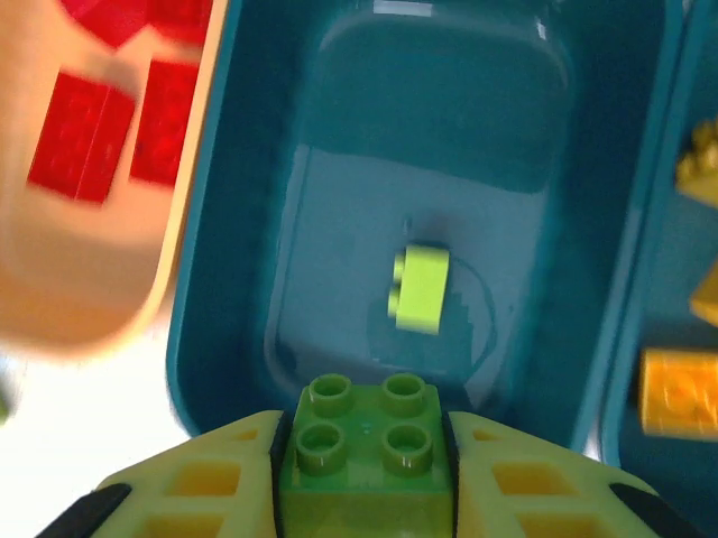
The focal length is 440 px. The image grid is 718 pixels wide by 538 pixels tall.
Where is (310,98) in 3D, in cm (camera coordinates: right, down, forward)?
(-2.6, -9.2, 22.9)

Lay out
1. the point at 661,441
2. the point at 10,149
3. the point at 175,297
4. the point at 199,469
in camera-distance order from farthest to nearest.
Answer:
the point at 10,149
the point at 661,441
the point at 175,297
the point at 199,469

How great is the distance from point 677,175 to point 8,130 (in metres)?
0.353

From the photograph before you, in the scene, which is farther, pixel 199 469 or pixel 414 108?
pixel 414 108

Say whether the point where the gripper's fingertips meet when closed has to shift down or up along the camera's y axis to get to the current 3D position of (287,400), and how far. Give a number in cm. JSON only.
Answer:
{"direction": "down", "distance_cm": 3.3}

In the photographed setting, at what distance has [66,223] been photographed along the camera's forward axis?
25.1 cm

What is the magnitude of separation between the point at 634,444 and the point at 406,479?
0.189m

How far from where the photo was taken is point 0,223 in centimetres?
25.4

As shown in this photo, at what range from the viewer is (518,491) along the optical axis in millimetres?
65

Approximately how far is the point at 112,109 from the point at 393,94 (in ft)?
0.483

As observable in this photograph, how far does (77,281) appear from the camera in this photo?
25.0cm

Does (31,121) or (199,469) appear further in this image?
(31,121)

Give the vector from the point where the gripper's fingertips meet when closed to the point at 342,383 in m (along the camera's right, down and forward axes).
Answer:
(-0.005, -0.009, 0.008)

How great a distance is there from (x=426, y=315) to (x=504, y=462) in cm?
12.6

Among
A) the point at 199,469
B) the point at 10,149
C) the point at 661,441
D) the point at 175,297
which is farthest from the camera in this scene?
the point at 10,149

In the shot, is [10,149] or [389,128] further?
[10,149]

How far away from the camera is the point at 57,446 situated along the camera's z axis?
0.258 m

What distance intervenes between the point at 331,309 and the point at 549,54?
0.167 meters

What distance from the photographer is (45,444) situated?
10.22 inches

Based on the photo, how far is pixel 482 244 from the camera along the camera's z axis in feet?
0.723

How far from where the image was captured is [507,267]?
219 mm

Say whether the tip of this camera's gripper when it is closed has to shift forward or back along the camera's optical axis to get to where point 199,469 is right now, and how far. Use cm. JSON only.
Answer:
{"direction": "back", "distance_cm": 2.3}

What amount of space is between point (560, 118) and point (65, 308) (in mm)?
276

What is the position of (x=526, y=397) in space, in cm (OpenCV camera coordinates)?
(7.9, 5.9, 20.7)

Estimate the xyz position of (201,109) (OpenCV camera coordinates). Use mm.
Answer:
(-63, -65, 172)

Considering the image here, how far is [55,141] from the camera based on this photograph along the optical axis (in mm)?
227

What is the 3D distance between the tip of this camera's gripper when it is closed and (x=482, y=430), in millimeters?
25
